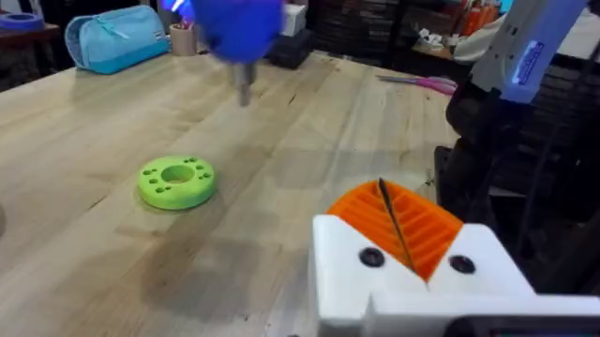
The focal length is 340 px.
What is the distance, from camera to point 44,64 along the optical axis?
168.0 centimetres

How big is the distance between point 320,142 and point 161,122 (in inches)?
10.58

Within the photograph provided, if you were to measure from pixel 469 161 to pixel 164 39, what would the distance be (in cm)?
75.0

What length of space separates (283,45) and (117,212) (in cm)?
59.6

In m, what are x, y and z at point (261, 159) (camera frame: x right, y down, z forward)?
(-0.055, -0.019, 0.518)

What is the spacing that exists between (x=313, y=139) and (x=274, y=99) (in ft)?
0.550

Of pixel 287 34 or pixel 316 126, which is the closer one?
pixel 316 126

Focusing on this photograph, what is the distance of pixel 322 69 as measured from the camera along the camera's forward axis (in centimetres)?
88.9

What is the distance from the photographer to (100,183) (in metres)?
0.429

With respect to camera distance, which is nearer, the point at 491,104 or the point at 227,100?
the point at 491,104

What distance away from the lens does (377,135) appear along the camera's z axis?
63.3 centimetres

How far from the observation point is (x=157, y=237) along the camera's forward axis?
0.371 m

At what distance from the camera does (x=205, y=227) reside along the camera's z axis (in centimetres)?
39.2

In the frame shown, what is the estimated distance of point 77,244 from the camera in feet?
1.148

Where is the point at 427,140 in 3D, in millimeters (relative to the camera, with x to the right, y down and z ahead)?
(242, -58, 638)

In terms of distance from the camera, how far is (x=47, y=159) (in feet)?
1.494

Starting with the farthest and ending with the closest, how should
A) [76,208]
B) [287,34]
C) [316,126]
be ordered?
[287,34]
[316,126]
[76,208]

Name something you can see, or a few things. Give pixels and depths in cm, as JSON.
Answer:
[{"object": "lime-green disc", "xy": [176, 181], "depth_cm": 44.4}]
